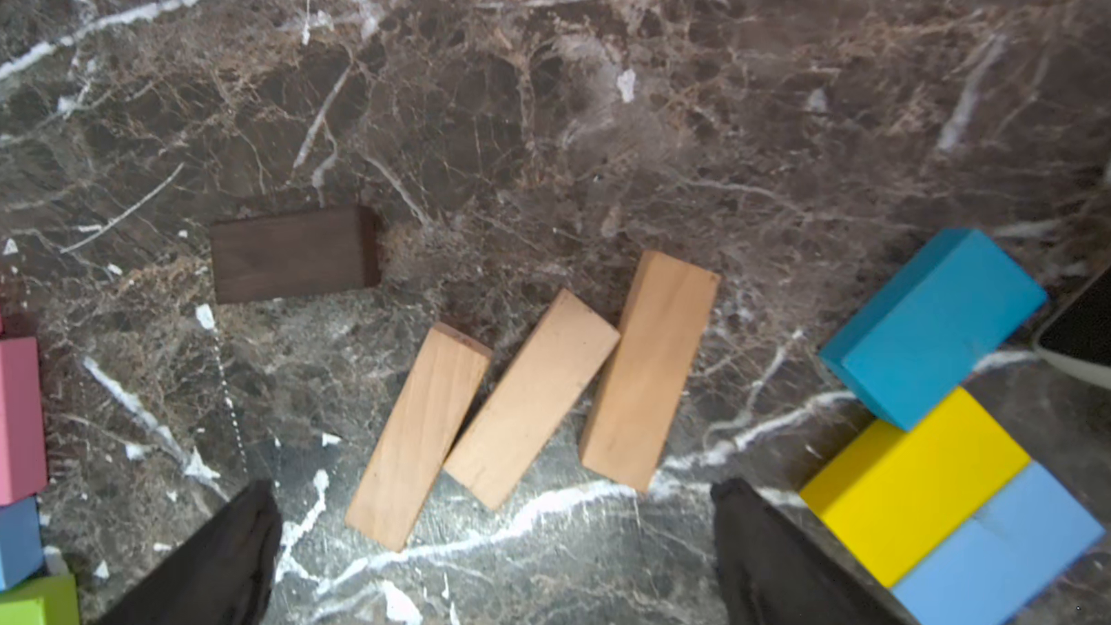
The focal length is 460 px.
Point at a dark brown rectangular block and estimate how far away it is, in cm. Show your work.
Position in the image: (295, 253)
Opposite edges: (212, 265), (379, 243)
Size in pixels = √((379 - 212)² + (265 - 243)²) = 168 px
Physical size ≈ 6.3 cm
Depth = focal length × physical size / size in pixels = 460 × 6.3 / 168 = 17.2 cm
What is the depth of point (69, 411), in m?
0.198
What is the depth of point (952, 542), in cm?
14.9
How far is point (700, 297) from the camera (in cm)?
15.7
